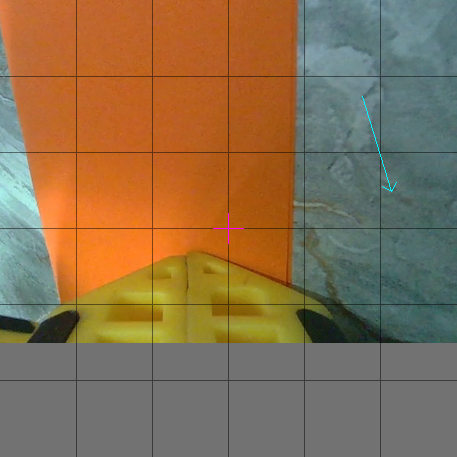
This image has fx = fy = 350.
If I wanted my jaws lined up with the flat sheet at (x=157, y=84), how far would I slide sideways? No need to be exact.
Left 7 mm
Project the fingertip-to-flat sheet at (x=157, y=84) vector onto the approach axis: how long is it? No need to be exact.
12 mm
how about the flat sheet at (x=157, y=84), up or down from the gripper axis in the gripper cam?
Up
